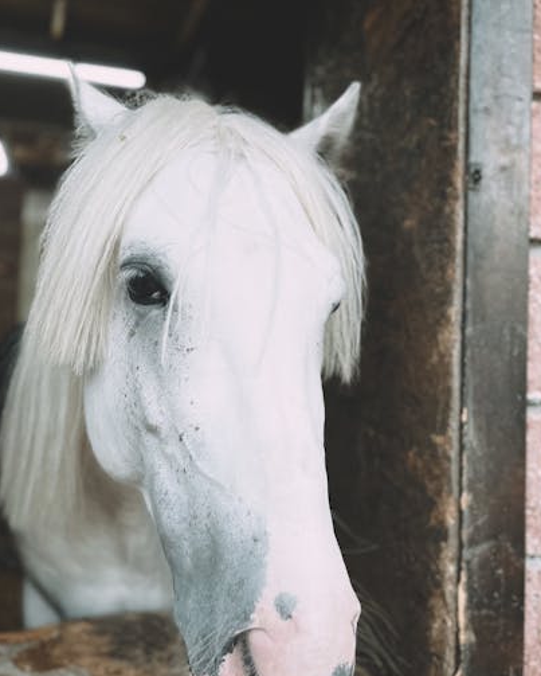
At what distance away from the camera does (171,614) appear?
1.23 meters

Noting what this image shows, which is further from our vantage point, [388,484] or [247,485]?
[388,484]

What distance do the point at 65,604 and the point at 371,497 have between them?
77 centimetres

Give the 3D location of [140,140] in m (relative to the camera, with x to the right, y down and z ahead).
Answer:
(-0.19, -0.28, 0.85)

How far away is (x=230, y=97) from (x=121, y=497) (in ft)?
7.87

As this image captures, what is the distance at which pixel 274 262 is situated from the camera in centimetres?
73

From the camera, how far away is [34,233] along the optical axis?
17.5 feet

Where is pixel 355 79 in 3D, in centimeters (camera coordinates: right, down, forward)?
(16, -49, 114)

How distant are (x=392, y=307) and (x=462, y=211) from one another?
0.69ft

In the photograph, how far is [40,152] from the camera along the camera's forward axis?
4872mm

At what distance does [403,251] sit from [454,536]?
1.40ft

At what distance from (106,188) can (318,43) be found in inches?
28.8

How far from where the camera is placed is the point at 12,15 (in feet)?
9.63

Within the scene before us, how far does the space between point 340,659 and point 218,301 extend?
1.30 ft

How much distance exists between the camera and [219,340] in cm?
70

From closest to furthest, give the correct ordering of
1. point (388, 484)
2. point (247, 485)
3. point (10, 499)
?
1. point (247, 485)
2. point (388, 484)
3. point (10, 499)

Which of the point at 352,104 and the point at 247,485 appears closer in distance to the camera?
the point at 247,485

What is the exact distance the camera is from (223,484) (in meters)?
0.67

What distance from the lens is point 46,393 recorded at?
110 cm

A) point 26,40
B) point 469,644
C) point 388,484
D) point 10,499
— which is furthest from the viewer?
point 26,40

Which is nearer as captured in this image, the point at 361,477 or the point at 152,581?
the point at 361,477

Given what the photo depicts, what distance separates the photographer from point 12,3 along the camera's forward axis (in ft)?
9.32

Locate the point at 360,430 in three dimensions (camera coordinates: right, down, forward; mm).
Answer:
(158, 163, 1065)
